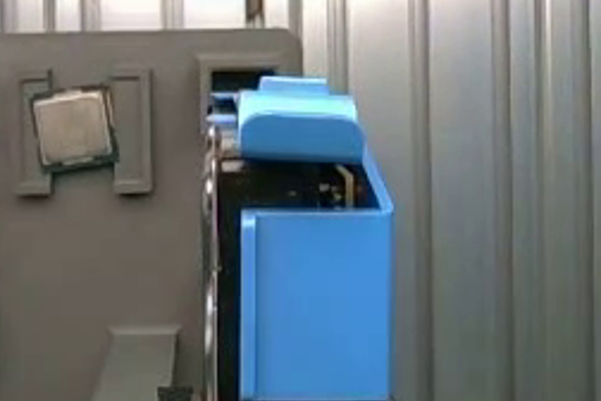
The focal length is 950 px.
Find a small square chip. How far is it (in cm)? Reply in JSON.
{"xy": [70, 125], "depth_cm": 43.6}
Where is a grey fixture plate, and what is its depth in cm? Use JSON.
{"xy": [29, 263], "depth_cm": 44.7}
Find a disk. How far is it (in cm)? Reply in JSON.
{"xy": [308, 273], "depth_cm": 11.8}
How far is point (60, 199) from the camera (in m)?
0.447
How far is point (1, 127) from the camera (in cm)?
44.4
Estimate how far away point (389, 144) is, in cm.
45.9
